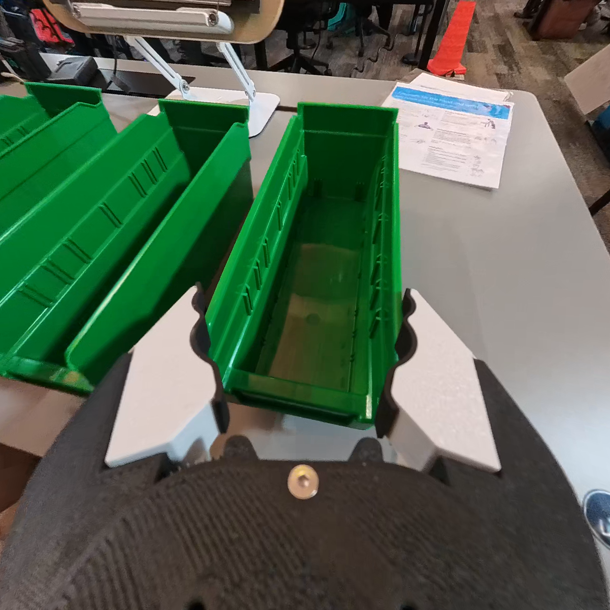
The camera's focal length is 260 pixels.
The photo places the surface at column 483, row 98 at a depth of 48.5 centimeters.
The distance separating the surface at column 173, row 156 and the surface at column 555, row 52 is roughly 419.3 centimeters.
In the real scene, the surface at column 575, row 77 and the surface at column 335, row 7 are separated by 168.2 centimeters, point to point.
The surface at column 173, row 156 sits 30.5 centimeters from the camera.
The surface at column 575, row 77 has a depth from the camera of 167.6 centimeters.
From the camera's viewpoint, the farther of the surface at column 537, row 357 and the surface at column 560, row 159 is the surface at column 560, row 159.
